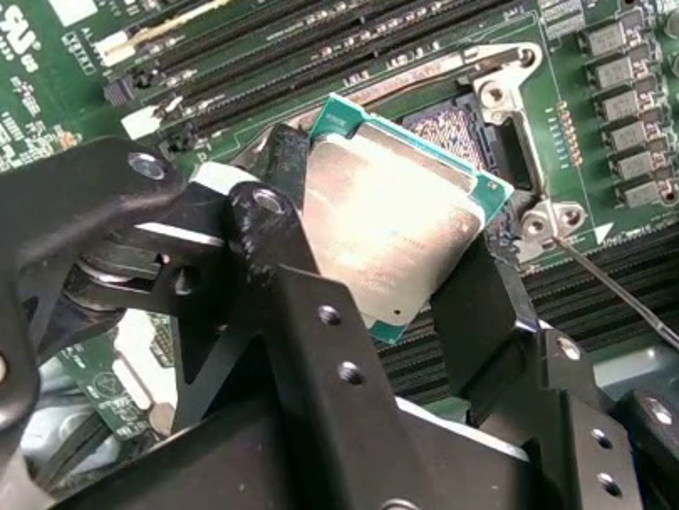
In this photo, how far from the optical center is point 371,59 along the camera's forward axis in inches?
7.58

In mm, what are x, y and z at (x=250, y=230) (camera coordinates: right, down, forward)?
(-14, -4, 108)

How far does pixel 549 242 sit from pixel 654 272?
0.040m

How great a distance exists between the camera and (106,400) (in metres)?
0.256

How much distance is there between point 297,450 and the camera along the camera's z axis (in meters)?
0.074

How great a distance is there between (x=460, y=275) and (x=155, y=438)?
16.9 cm

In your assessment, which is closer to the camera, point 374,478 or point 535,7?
point 374,478

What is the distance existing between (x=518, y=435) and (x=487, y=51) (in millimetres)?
125

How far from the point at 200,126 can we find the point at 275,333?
0.416 feet

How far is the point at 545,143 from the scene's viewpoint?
20.7 centimetres

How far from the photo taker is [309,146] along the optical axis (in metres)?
0.138

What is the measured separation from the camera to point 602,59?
0.190 metres

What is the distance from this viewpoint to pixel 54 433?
28.5 centimetres

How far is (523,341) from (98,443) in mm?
215

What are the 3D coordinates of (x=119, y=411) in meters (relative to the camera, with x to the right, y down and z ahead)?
(-0.086, 0.061, 0.258)

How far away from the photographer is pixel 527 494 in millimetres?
87

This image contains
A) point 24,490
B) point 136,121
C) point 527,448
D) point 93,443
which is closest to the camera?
point 24,490

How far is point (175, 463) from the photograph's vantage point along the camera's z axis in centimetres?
6.7

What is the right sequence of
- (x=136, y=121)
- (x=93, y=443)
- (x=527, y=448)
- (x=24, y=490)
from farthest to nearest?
(x=93, y=443)
(x=136, y=121)
(x=527, y=448)
(x=24, y=490)

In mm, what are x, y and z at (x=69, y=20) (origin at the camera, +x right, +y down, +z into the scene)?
(-78, -68, 190)

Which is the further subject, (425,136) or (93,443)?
(93,443)

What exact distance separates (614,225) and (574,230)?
13 mm

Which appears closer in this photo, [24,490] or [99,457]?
[24,490]
